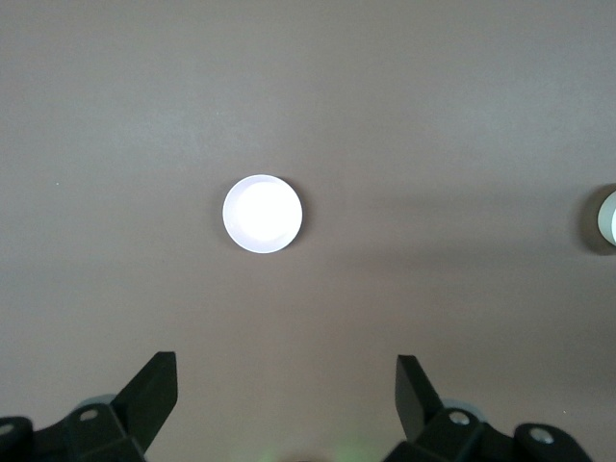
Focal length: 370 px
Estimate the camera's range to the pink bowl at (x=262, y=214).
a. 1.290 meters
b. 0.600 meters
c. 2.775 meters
b

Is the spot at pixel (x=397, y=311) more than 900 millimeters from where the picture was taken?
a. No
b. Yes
a

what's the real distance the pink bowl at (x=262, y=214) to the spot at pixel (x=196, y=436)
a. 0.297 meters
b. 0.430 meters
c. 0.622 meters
b

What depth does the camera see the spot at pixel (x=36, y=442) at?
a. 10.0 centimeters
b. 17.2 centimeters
a

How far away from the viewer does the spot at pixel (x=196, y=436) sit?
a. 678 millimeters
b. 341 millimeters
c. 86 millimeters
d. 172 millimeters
a

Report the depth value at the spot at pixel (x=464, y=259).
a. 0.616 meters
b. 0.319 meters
a

